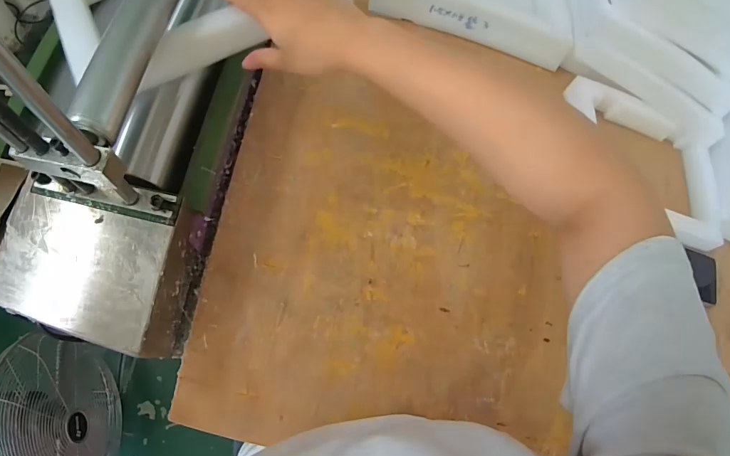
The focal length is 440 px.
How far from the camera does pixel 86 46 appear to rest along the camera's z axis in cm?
33.7

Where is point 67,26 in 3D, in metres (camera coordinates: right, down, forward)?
(-0.291, -0.212, 0.334)

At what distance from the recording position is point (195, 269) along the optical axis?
1.463 ft

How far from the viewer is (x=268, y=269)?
1.496 ft

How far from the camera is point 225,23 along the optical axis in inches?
15.28

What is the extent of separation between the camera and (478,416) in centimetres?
44.5

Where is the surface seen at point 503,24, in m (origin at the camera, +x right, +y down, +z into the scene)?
(0.209, -0.281, 0.551)

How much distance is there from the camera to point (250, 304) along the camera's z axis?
44.3 centimetres

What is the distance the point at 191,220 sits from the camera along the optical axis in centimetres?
40.3

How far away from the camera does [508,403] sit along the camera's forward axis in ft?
1.493

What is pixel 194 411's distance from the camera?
0.399 meters
